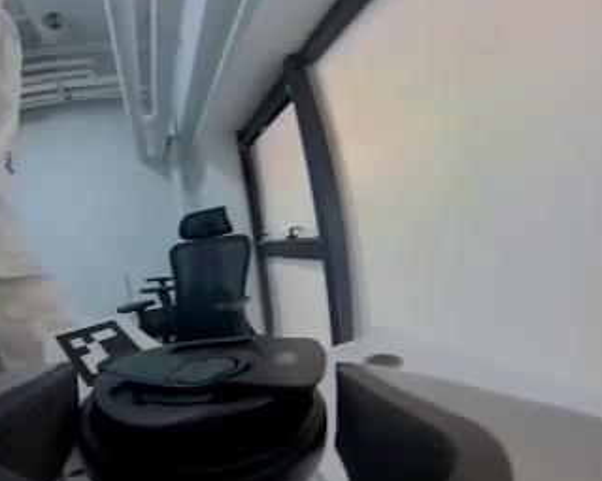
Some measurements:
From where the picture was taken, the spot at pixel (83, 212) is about 250.7 cm away.
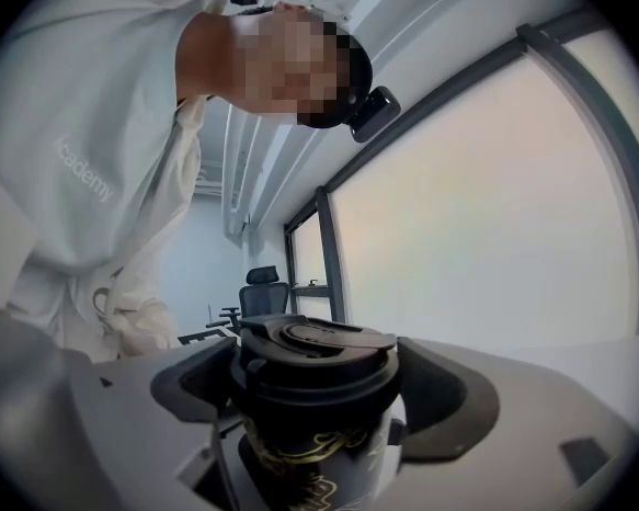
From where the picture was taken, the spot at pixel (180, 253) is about 244.8 cm away.
